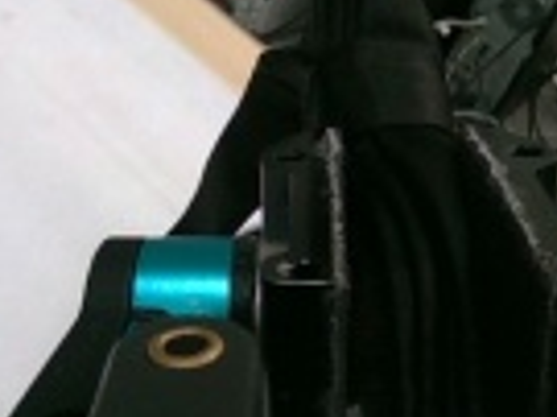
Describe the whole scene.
Black mechanical parts and dark, fabric-like material fill much of this blurry close-up, with a shiny teal cylinder at the lower left. A pale surface with a tan edge lies behind them on the left. Dark, cluttered objects are visible in the upper right corner.
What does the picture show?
It shows a blurry close-up of black hardware with a teal cylindrical part and a brass-colored ring, in front of a pale surface.
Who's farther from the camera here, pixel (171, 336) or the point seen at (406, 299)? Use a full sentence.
Comparing the point seen at (406, 299) and pixel (171, 336), the more distant object is the point seen at (406, 299).
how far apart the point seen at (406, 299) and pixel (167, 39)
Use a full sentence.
A string stretched from the point seen at (406, 299) to pixel (167, 39) would measure 348 mm.
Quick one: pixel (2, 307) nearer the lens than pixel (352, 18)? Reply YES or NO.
NO
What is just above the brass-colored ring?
A shiny teal cylindrical part is just above the ring.
